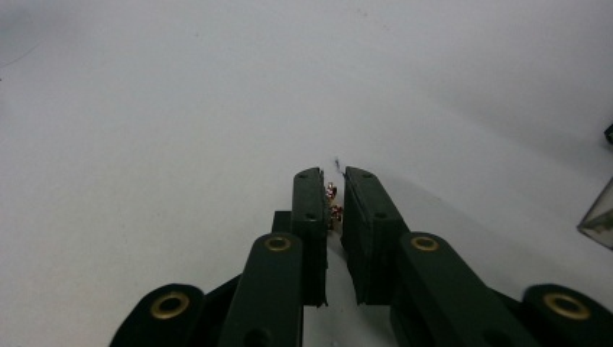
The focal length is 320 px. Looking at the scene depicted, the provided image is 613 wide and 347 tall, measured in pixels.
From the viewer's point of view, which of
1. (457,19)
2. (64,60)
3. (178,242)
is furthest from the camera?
(64,60)

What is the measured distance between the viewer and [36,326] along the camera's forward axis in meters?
0.117

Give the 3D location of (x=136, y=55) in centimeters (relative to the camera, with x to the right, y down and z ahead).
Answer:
(-10.6, -7.3, 19.5)

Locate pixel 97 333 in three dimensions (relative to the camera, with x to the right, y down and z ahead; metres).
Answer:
(-0.074, 0.057, 0.111)

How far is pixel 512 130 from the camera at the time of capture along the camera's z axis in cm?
12.0

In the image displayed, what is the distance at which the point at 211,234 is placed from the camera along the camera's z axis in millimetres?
122

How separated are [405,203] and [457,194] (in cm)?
1.9

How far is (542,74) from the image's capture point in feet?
0.429

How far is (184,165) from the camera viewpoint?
14.2 centimetres

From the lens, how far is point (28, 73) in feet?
0.689

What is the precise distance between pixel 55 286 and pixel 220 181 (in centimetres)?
7.6

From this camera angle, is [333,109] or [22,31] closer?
[333,109]

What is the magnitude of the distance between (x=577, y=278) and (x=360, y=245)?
0.070 meters

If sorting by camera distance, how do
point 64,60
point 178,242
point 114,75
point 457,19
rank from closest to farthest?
point 178,242
point 457,19
point 114,75
point 64,60

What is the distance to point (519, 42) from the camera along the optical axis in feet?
0.466

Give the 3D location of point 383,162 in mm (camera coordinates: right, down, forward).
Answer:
(31, -4, 124)

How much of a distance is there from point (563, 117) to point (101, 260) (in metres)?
0.189

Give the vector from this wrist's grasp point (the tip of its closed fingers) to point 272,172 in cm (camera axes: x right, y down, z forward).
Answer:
(-2.3, -0.7, 1.9)

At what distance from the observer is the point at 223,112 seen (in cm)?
15.5

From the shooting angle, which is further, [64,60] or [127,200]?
[64,60]

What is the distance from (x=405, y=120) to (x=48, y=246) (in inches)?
6.37

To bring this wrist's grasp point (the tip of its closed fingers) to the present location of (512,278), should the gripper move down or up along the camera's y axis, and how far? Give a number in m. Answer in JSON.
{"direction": "down", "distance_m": 0.026}

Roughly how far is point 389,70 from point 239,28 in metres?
0.097

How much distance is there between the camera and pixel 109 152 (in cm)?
15.6

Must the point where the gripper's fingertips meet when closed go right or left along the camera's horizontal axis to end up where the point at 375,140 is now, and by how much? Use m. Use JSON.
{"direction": "right", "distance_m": 0.020}

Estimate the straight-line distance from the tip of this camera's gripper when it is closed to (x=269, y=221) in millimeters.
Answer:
27

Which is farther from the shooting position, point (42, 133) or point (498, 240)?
point (42, 133)
